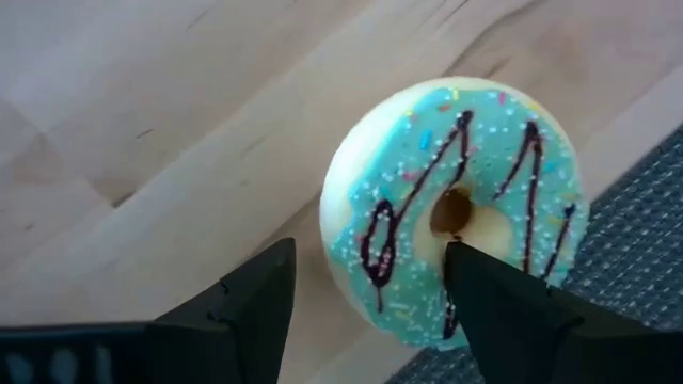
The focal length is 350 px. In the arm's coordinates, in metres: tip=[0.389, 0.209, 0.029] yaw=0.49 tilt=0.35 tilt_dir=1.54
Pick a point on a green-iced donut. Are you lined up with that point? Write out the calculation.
Green-iced donut: at (454, 208)
Spot straight below the gripper: (376, 255)
Error right in the image ≈ 0.027 m
Error up in the image ≈ 0.014 m
Image right, in the arm's axes = (cos(yaw), sin(yaw)) = (cos(0.49), sin(0.49)) = (0.882, 0.471)
Image up, in the arm's axes = (-sin(yaw), cos(yaw)) = (-0.471, 0.882)
Move = error right × image right + error up × image up = 0.027 × (0.882, 0.471) + 0.014 × (-0.471, 0.882) = (0.017, 0.025) m
New position = tip + move = (0.389, 0.209) + (0.017, 0.025) = (0.406, 0.234) m
Length of the move = √(0.017² + 0.025²) = 0.030 m
Lined up (within 0.02 m)? 0.030 ≥ 0.02, so no
